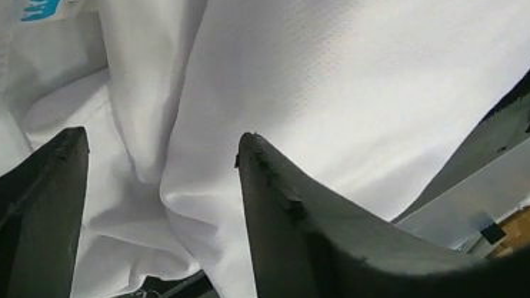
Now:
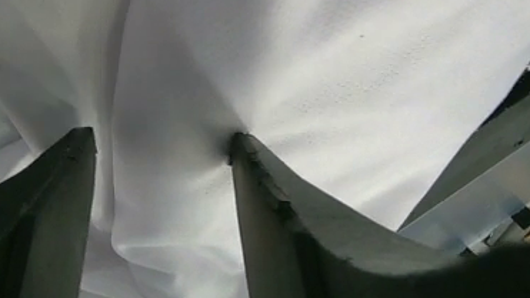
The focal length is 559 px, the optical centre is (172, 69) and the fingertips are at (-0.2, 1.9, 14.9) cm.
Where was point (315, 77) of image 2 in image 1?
[395, 24]
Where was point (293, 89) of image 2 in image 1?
[376, 33]
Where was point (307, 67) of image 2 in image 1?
[393, 12]
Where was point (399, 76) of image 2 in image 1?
[460, 33]
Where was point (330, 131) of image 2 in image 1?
[383, 90]
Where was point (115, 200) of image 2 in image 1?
[169, 150]
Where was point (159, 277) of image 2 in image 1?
[202, 227]
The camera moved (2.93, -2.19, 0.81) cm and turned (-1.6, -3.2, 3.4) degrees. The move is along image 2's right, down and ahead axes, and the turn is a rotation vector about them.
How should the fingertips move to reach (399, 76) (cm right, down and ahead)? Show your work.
In image 1: (460, 33)
Lens distortion: small
Corrected for the turn = (460, 33) rotated by (1.6, 3.2, -3.4) degrees = (498, -3)
Shift in x = 498 - 399 = 99 px
Pixels from centre = 498 - 172 = 326 px
Depth = (focal length * move right - pixels from centre * move ahead) / shift = (559 * 2.93 - 326 * 0.81) / 99 = (1637.87 - 264.06) / 99 = 1373.81 / 99 = 13.9 cm
Right of the camera = (x - centre x) * depth / focal length = (399 - 172) * 13.9 / 559 = 5.6 cm
Down from the camera = (y - centre y) * depth / focal length = (76 - 69) * 13.9 / 559 = 0.2 cm
Offset = (right, down, depth) - fingertips = (5.6, 0.2, 13.9) - (-0.2, 1.9, 14.9) = (5.8, -1.7, -1.0) cm
Would the fingertips close on that exact spot? no
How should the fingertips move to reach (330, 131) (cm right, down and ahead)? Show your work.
In image 1: (383, 90)
Lens distortion: small
Corrected for the turn = (383, 90) rotated by (1.6, 3.2, -3.4) degrees = (420, 61)
Shift in x = 420 - 330 = 90 px
Pixels from centre = 420 - 172 = 248 px
Depth = (focal length * move right - pixels from centre * move ahead) / shift = (559 * 2.93 - 248 * 0.81) / 90 = (1637.87 - 200.88) / 90 = 1436.99 / 90 = 16.0 cm
Right of the camera = (x - centre x) * depth / focal length = (330 - 172) * 16.0 / 559 = 4.5 cm
Down from the camera = (y - centre y) * depth / focal length = (131 - 69) * 16.0 / 559 = 1.8 cm
Offset = (right, down, depth) - fingertips = (4.5, 1.8, 16.0) - (-0.2, 1.9, 14.9) = (4.7, -0.1, 1.1) cm
Would the fingertips close on that exact spot? maybe
